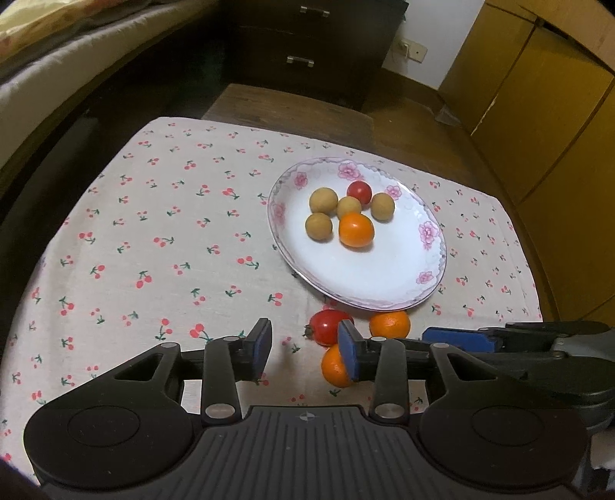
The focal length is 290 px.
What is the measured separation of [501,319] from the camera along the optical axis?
0.284 metres

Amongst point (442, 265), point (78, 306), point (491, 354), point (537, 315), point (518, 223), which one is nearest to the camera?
point (491, 354)

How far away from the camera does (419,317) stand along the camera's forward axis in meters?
0.263

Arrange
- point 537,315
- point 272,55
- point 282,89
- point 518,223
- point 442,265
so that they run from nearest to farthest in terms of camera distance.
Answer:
point 442,265
point 537,315
point 518,223
point 272,55
point 282,89

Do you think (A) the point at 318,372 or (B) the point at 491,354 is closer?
(B) the point at 491,354

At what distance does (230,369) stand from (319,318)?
0.459 feet

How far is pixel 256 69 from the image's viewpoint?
0.836 meters

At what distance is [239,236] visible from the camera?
265 mm

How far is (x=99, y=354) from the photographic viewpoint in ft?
0.559

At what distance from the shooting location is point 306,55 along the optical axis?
0.798 m

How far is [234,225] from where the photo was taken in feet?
0.890

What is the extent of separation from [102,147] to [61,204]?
115 mm

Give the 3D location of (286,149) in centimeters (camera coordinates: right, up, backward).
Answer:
(-2.6, 14.4, -35.6)

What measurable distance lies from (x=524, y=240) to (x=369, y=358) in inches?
35.23

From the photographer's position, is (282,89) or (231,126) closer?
(231,126)

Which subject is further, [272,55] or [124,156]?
[272,55]

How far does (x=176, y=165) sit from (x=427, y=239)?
0.965 feet

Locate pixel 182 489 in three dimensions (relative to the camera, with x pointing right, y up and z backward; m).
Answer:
(-0.022, -0.040, -0.035)

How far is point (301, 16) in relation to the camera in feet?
2.205

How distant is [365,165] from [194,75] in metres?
0.604

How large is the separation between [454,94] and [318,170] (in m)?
1.221

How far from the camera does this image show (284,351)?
21.8cm

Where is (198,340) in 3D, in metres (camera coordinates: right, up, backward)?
(-0.083, -0.061, -0.203)
